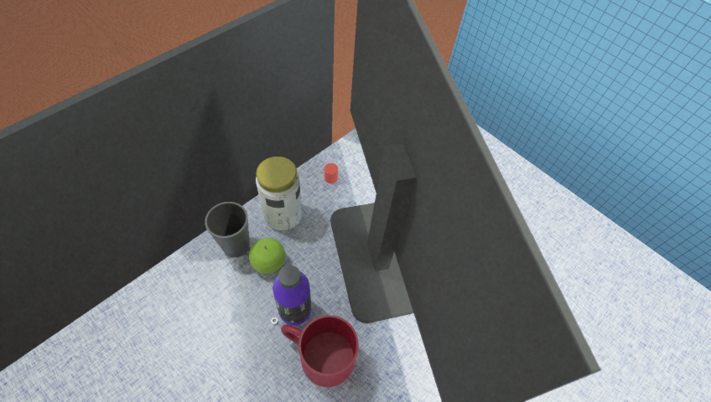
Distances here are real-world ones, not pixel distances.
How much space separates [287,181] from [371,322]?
265mm

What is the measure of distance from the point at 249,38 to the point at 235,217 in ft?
1.51

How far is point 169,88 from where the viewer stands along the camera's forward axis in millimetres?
919

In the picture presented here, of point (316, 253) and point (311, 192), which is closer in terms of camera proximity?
point (316, 253)

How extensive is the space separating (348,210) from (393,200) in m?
0.26

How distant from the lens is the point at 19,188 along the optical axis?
0.82m

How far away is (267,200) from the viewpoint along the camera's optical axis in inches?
28.17

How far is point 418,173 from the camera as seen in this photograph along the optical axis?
52.7cm

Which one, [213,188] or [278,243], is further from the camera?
[213,188]

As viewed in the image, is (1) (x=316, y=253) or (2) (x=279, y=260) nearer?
(2) (x=279, y=260)

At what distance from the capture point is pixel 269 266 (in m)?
0.72

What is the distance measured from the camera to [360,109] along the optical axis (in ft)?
2.56

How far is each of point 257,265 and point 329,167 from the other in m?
0.24

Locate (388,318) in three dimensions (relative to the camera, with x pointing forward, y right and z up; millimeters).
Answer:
(720, 54, -193)

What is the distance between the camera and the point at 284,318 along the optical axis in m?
0.69

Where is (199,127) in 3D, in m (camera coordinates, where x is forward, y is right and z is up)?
(1.054, -0.373, 0.176)

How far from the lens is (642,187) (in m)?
0.91

